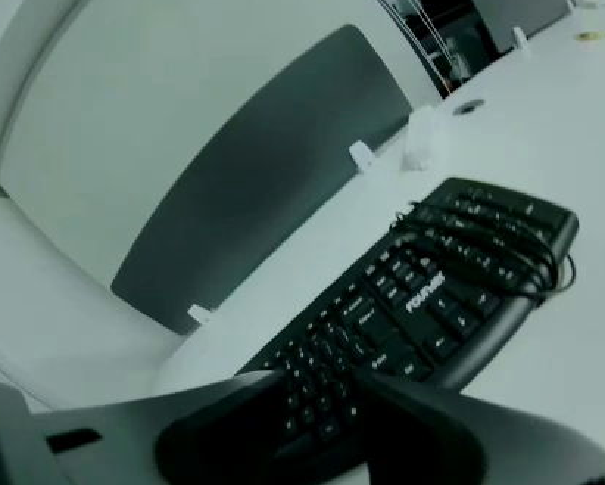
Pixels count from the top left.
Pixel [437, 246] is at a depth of 15.8 centimetres.
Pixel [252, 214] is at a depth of 44.6 centimetres.
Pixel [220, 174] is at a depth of 40.2 centimetres.
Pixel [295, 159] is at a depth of 41.6 centimetres.
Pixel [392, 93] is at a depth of 38.7 centimetres.
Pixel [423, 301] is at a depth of 13.9 centimetres.
